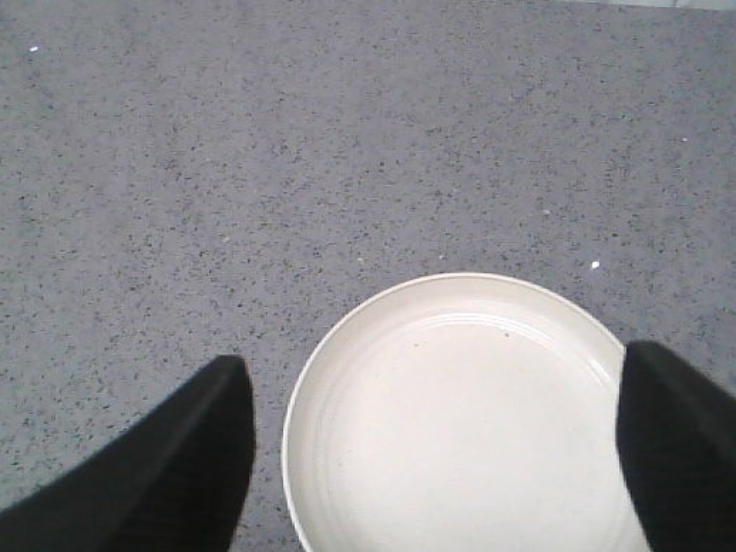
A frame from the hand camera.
If I want the fingers aimed exactly at the white plate @ (451, 455), how do I shift them without going forward in millimetres? A rough figure will do. 12 mm to the right, then 180 mm down
Would the hand remain short of the white plate @ (451, 455) following a 100 mm forward move along its axis? True or false? True
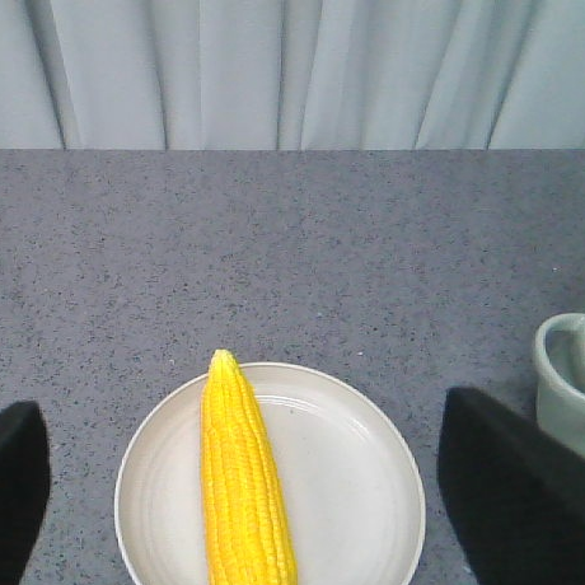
If I want the fingers aimed exactly at the white plate @ (346, 464), how do I shift them without going forward in millimetres? A rough figure will do. 75 mm to the right, then 208 mm down
Would the hand remain short of the white plate @ (346, 464) following a 590 mm forward move along its axis? True or false? False
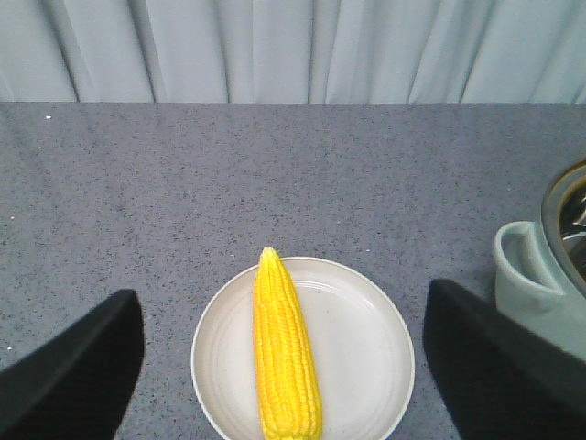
If I want the fingers aimed exactly at the white plate @ (357, 329), how do I shift them without going forward in millimetres? A rough figure will do. 75 mm to the right, then 204 mm down
Would the hand remain short of the white plate @ (357, 329) following a 400 mm forward move along its axis? True or false? False
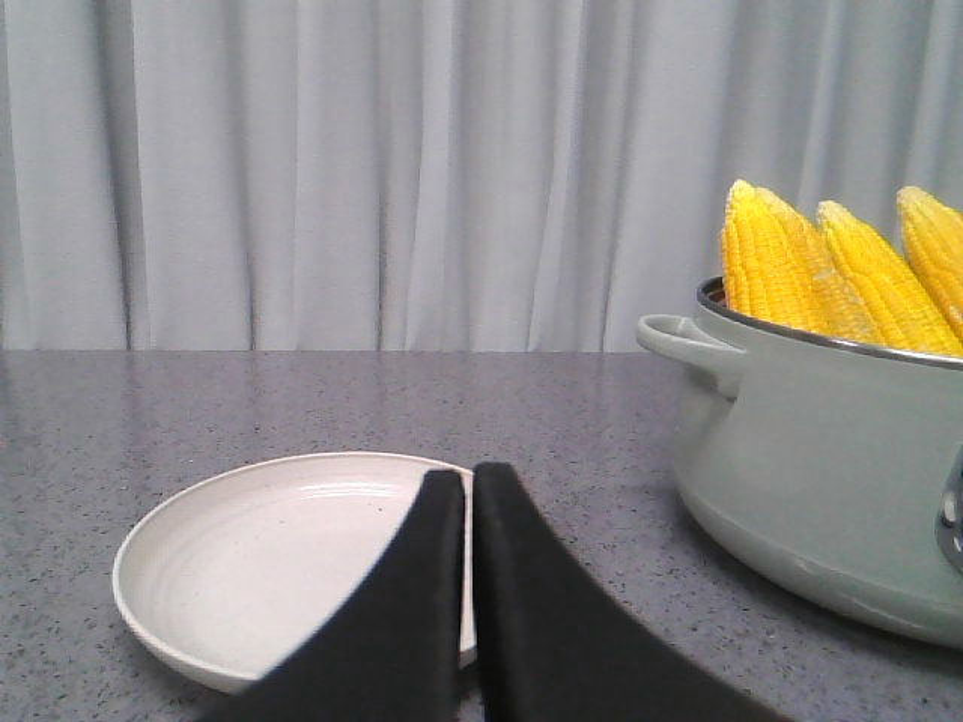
If I want the fingers aimed exactly at the white plate @ (229, 575), how do I shift them without going forward in millimetres? A rough figure will do. 109 mm to the left, then 167 mm down
Would the hand remain short of the white plate @ (229, 575) following a 100 mm forward move along its axis? True or false? True
